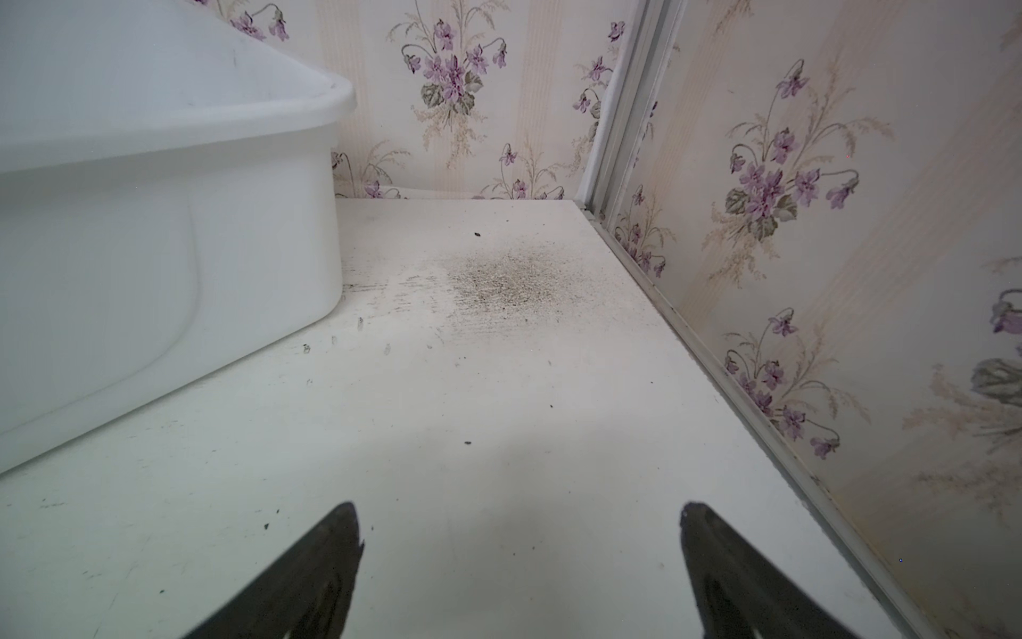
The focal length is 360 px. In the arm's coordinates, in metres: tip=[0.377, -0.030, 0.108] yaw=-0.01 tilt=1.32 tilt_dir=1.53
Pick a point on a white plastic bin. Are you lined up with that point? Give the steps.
White plastic bin: at (172, 254)
Going straight down, the gripper lands at: (484, 616)
Offset right in the picture ~ -0.160 m
Offset up in the picture ~ 0.107 m
Picture right, in the arm's axes = (cos(yaw), sin(yaw)) = (cos(-0.01), sin(-0.01)) = (1.000, -0.010)
Picture up, in the arm's axes = (-sin(yaw), cos(yaw)) = (0.010, 1.000)
Move = offset right * picture right + offset up * picture up = -0.160 * (1.000, -0.010) + 0.107 * (0.010, 1.000) = (-0.159, 0.109) m
Target = tip + move = (0.377, -0.030) + (-0.159, 0.109) = (0.218, 0.079) m
Length of the move = sqrt((-0.159)**2 + 0.109**2) = 0.193 m
Lined up (within 0.02 m)? 0.193 >= 0.02, so no
